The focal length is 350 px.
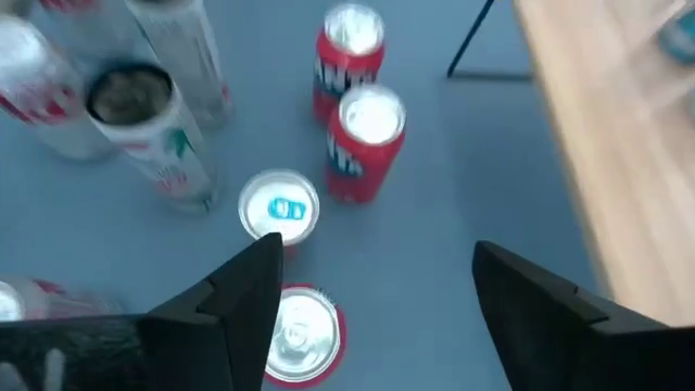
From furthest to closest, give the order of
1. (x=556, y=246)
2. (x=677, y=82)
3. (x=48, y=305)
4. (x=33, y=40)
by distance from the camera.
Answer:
(x=556, y=246) → (x=677, y=82) → (x=33, y=40) → (x=48, y=305)

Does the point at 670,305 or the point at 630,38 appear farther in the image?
the point at 630,38

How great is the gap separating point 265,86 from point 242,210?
24.8cm

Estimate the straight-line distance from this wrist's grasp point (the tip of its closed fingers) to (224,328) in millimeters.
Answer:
58

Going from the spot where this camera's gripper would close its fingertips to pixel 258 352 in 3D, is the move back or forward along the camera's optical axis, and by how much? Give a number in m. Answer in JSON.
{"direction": "back", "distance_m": 0.027}

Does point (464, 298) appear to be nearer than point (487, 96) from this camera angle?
Yes

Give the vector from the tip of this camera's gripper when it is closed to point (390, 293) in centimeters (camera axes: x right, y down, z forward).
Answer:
(2.9, 7.9, 25.5)

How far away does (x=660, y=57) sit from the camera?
32.0 cm

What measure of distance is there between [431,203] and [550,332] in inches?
13.29

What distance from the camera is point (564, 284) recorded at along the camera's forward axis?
0.078 m

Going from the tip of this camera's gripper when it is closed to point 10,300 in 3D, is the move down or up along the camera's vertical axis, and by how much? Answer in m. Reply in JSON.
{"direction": "down", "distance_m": 0.041}

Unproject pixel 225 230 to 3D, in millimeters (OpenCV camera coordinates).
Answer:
(-131, 33, 364)

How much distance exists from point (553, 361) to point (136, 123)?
0.852ft

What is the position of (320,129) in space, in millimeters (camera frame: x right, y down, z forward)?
(-37, -82, 418)

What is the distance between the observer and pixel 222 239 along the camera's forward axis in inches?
14.20

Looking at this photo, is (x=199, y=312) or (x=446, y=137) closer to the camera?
(x=199, y=312)

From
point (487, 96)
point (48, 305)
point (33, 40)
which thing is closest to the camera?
point (48, 305)

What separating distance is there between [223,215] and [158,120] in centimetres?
15.0

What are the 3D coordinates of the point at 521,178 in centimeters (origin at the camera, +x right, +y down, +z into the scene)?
(21.0, -2.5, 43.4)

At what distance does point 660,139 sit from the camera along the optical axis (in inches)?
11.29

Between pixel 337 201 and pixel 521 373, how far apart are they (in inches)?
12.39

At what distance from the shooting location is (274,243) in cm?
9.7

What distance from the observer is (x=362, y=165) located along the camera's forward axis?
299 millimetres

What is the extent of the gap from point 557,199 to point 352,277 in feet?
0.899

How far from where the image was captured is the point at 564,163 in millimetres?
274

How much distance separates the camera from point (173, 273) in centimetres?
34.2

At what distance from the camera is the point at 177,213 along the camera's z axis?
36.2 centimetres
